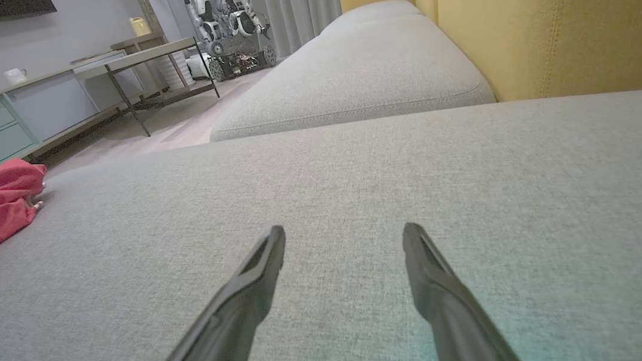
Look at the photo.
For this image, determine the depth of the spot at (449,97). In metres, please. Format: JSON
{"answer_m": 0.484}

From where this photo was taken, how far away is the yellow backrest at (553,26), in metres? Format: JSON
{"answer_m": 0.369}

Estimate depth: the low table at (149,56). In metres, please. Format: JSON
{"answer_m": 1.903}

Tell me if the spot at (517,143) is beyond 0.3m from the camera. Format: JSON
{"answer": false}

